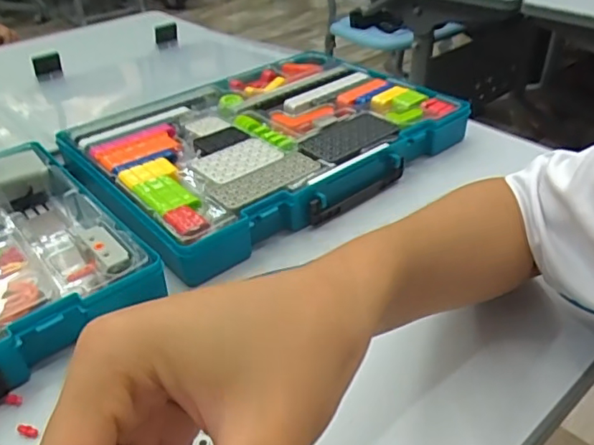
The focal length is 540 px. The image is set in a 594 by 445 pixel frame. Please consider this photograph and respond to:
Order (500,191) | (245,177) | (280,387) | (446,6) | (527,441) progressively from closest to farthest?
1. (280,387)
2. (527,441)
3. (500,191)
4. (245,177)
5. (446,6)

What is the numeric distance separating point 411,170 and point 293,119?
13.2 centimetres

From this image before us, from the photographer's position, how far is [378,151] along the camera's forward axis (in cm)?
50.4

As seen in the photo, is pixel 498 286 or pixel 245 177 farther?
pixel 245 177

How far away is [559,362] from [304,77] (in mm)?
431

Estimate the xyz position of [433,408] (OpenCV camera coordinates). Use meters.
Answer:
(0.083, 0.113, 0.326)

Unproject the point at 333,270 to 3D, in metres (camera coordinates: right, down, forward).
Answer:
(0.014, 0.017, 0.196)

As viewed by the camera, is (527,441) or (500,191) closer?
(527,441)

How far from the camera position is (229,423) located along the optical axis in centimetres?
14.9

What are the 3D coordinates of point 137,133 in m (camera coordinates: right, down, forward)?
(-0.160, -0.090, 0.540)

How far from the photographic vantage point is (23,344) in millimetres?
339

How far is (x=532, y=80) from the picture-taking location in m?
1.853

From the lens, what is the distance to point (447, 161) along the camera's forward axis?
1.877 feet

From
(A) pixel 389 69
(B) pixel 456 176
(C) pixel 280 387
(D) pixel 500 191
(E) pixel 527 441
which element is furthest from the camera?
(A) pixel 389 69

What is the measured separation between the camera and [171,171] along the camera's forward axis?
0.482 metres

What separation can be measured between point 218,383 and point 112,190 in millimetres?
349

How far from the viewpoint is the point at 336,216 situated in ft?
1.573

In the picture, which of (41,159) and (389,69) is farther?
(389,69)

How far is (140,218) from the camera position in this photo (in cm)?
43.8

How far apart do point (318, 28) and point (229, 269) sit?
2.423 metres

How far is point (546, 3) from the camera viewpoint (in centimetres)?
105.4

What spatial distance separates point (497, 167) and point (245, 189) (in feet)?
0.958

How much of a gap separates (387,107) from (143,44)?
440 millimetres
